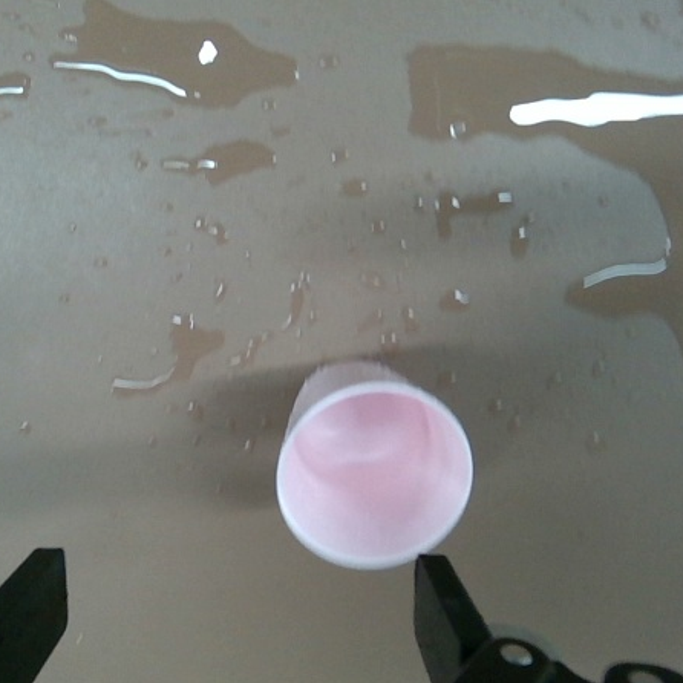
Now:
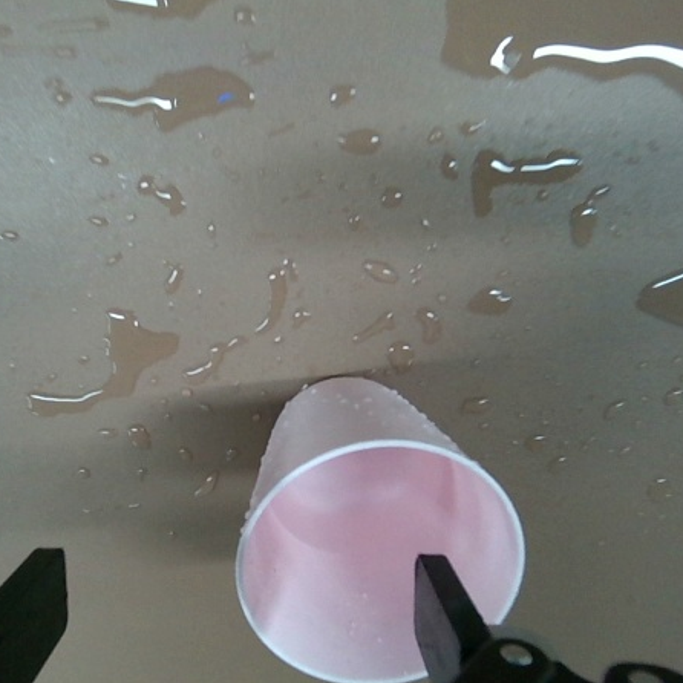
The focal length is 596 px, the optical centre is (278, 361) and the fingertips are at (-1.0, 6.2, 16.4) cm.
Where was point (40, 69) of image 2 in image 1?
[126, 145]
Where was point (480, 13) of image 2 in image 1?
[434, 96]
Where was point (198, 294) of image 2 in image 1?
[238, 302]
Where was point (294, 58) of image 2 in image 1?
[305, 132]
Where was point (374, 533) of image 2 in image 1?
[374, 474]
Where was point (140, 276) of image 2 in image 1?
[195, 290]
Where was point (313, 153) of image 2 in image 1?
[319, 198]
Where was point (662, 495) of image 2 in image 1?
[598, 448]
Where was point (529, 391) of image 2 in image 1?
[488, 368]
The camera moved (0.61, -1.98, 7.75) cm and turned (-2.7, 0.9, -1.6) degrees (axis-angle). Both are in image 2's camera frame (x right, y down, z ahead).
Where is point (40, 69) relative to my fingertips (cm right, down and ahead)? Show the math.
Same point in image 1: (126, 145)
Lens distortion: small
Without the rotation = (126, 145) rotated by (2.7, -0.9, 1.6) degrees = (120, 107)
Shift in x = 120 - 40 = 80 px
Pixels from centre = 120 - 278 = -158 px
Depth = (focal length × move right - pixels from centre × move ahead) / shift = (596 × 0.61 - (-158) × 7.75) / 80 = (363.56 - (-1224.5)) / 80 = 1588.06 / 80 = 19.9 cm
Right of the camera = (x - centre x) × depth / focal length = (40 - 278) × 19.9 / 596 = -7.9 cm
Down from the camera = (y - centre y) × depth / focal length = (69 - 361) × 19.9 / 596 = -9.7 cm
Offset = (right, down, depth) - fingertips = (-7.9, -9.7, 19.9) - (-1.0, 6.2, 16.4) = (-6.9, -15.9, 3.5) cm
If I closed now, would that point be between the fingertips? no
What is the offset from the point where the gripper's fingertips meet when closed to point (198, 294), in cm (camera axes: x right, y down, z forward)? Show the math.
Same point in image 1: (238, 302)
Lens distortion: small
Without the rotation = (238, 302) rotated by (2.7, -0.9, 1.6) degrees = (230, 272)
Shift in x = 230 - 198 = 32 px
Pixels from centre = 230 - 278 = -48 px
Depth = (focal length × move right - pixels from centre × move ahead) / shift = (596 × 0.61 - (-48) × 7.75) / 32 = (363.56 - (-372)) / 32 = 735.56 / 32 = 23.0 cm
Right of the camera = (x - centre x) × depth / focal length = (198 - 278) × 23.0 / 596 = -3.1 cm
Down from the camera = (y - centre y) × depth / focal length = (294 - 361) × 23.0 / 596 = -2.6 cm
Offset = (right, down, depth) - fingertips = (-3.1, -2.6, 23.0) - (-1.0, 6.2, 16.4) = (-2.1, -8.8, 6.6) cm
If I closed now, would that point be between the fingertips? no
